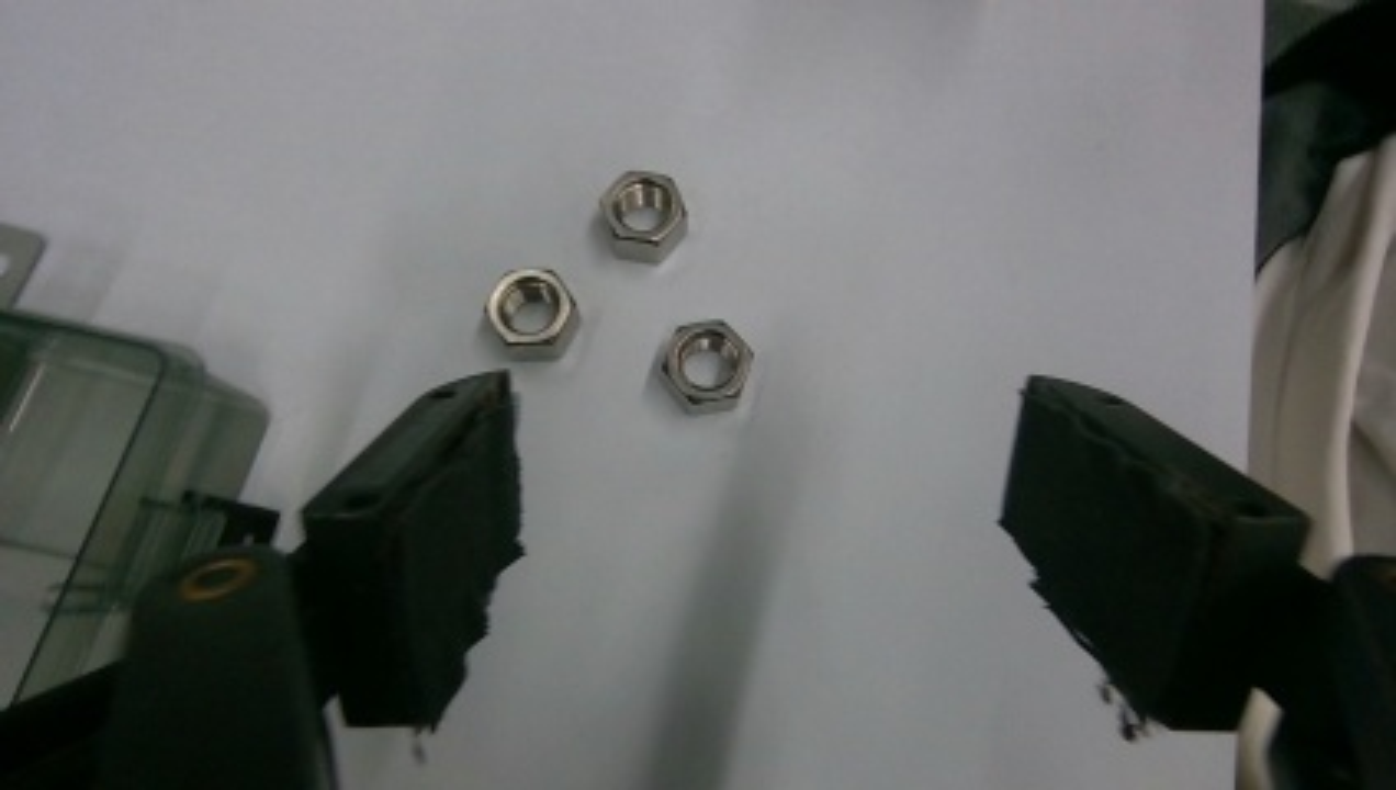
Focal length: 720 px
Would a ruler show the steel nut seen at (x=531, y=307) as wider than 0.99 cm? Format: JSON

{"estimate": true}

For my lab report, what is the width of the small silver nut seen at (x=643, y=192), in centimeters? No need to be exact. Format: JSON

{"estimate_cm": 2}

